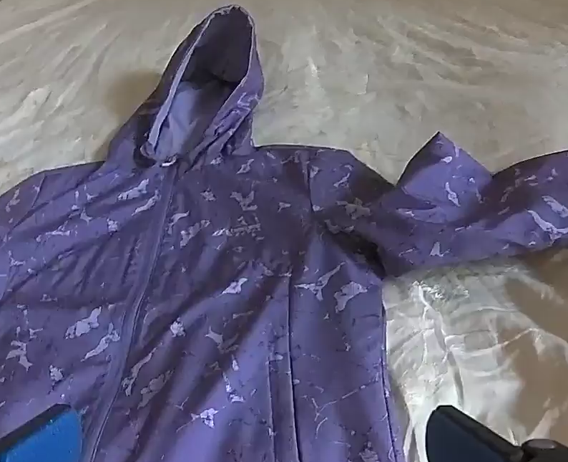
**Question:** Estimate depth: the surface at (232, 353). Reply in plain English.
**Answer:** Its depth is about 16.0 inches.

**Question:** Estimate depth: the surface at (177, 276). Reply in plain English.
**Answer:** Its depth is about 19.0 inches.

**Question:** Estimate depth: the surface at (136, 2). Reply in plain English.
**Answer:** Its depth is about 46.2 inches.

